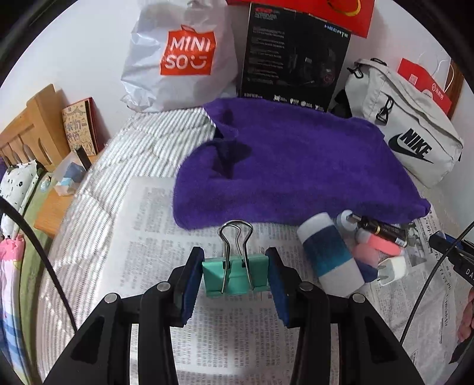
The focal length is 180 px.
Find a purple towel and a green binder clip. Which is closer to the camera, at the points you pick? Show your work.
Purple towel: pixel (283, 163), depth: about 22.6 cm
Green binder clip: pixel (231, 274), depth: about 10.2 cm
Compare the depths: 10.2 < 22.6
Closer: green binder clip
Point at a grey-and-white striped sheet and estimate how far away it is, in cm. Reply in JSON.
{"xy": [153, 143], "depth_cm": 24.9}
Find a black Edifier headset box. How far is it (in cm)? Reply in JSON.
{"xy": [278, 58], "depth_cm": 26.4}
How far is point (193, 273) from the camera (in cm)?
8.7
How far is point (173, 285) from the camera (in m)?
0.074
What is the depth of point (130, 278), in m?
0.132
